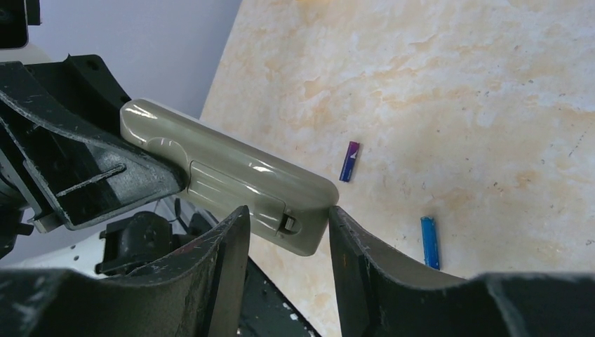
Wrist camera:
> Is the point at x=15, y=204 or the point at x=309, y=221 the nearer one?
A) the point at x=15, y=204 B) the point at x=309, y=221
B) the point at x=309, y=221
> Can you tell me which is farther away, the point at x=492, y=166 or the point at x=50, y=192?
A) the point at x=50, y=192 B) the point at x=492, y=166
B) the point at x=492, y=166
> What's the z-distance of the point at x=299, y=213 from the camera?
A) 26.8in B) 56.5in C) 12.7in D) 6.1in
D) 6.1in
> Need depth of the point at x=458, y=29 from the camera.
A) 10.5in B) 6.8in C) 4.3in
A) 10.5in
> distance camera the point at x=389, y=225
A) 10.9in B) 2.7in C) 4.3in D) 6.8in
A) 10.9in
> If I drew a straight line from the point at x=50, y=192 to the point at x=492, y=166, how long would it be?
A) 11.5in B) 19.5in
A) 11.5in
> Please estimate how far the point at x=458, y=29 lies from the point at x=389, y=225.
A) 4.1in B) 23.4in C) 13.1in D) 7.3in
D) 7.3in
